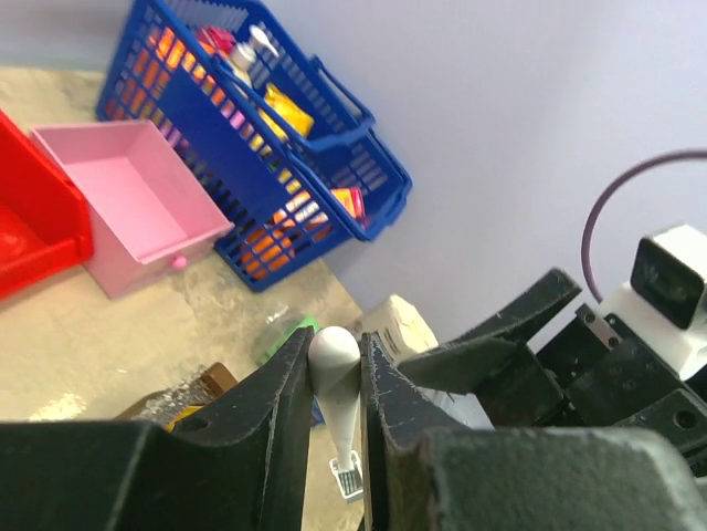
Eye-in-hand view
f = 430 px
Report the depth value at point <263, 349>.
55.2 centimeters

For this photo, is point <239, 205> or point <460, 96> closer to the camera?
Point <239, 205>

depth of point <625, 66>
57.0 centimeters

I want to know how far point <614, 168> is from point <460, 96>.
25.1 centimeters

